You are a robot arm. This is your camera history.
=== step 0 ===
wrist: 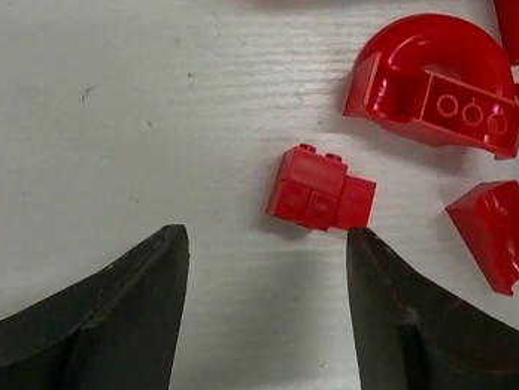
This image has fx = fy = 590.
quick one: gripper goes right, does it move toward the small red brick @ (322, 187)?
yep
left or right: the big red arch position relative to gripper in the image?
right
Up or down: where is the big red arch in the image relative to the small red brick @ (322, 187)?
up
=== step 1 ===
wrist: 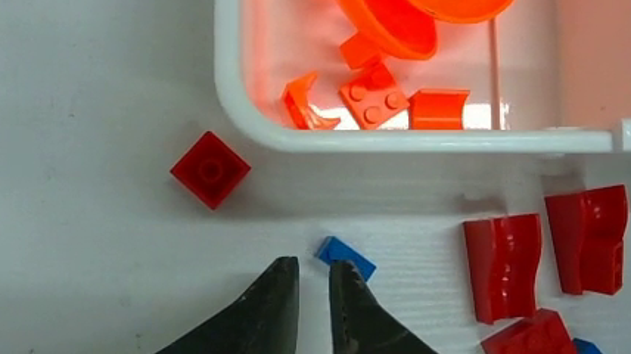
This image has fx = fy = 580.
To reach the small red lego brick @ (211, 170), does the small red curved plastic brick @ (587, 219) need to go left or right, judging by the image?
left
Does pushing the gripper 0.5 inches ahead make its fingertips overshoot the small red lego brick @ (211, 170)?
nope
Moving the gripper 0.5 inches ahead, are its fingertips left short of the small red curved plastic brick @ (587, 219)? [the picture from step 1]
yep
